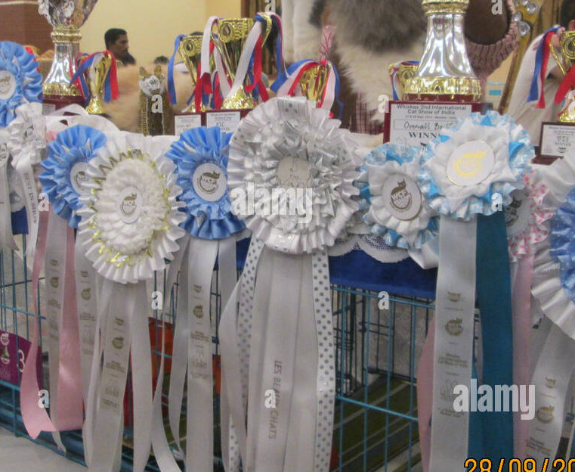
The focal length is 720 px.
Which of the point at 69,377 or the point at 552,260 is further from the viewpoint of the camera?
the point at 69,377

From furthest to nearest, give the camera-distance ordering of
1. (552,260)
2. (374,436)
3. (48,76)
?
1. (48,76)
2. (374,436)
3. (552,260)

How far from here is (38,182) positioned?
1257 mm

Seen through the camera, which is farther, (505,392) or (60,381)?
(60,381)

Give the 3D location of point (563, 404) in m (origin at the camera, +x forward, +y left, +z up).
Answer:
(0.78, -0.30, -0.18)

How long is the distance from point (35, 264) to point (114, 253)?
0.26m

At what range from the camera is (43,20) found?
7.25 m

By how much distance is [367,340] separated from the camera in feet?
4.18

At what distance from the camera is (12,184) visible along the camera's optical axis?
130 cm

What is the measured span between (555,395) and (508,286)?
135 millimetres

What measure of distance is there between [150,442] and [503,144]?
75cm

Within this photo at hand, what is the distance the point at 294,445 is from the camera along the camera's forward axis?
3.09 feet

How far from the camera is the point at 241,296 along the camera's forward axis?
97 centimetres

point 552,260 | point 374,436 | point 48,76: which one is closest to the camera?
point 552,260

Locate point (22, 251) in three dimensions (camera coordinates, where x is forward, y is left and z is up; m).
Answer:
(1.47, 0.55, -0.03)

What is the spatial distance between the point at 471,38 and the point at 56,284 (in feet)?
2.66

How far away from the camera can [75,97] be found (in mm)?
1388

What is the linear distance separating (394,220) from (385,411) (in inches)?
11.1

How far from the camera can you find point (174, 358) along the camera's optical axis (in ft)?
3.64

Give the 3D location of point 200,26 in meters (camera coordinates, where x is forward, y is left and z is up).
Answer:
(9.39, 1.14, 2.74)

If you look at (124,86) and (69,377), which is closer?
(69,377)

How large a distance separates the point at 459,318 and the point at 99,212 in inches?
22.3

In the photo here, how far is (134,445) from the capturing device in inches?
44.3
